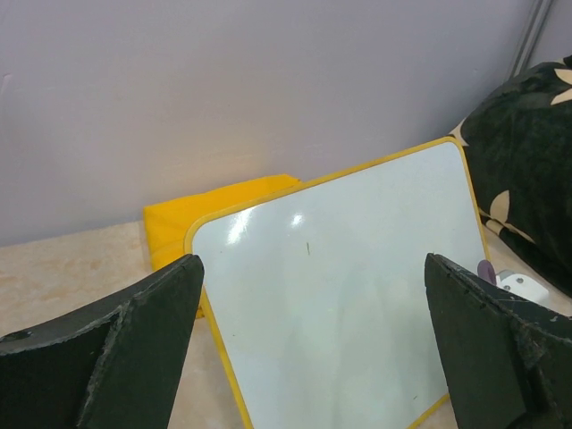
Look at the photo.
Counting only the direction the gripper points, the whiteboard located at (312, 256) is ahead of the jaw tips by 0.113 meters.
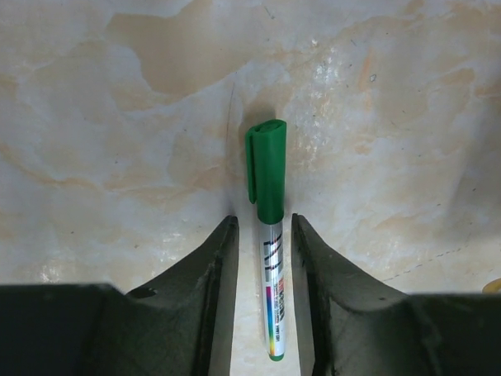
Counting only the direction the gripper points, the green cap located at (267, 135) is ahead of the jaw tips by 0.010 meters.
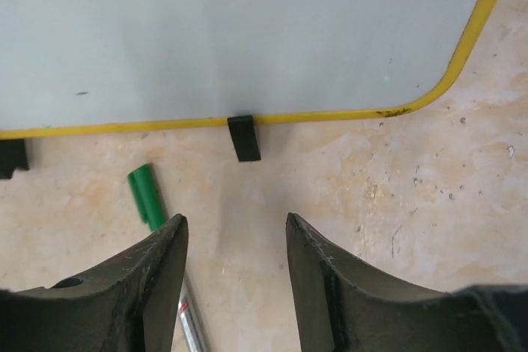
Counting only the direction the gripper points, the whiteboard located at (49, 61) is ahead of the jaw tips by 0.052 meters.
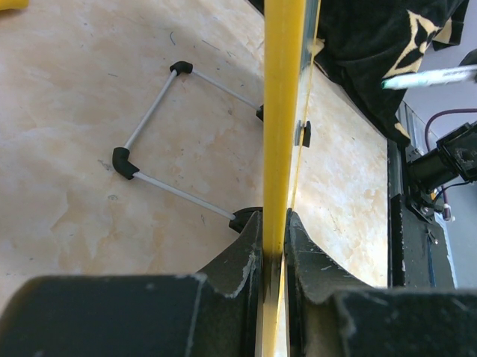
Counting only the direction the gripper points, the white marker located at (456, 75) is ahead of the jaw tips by 0.111 meters.
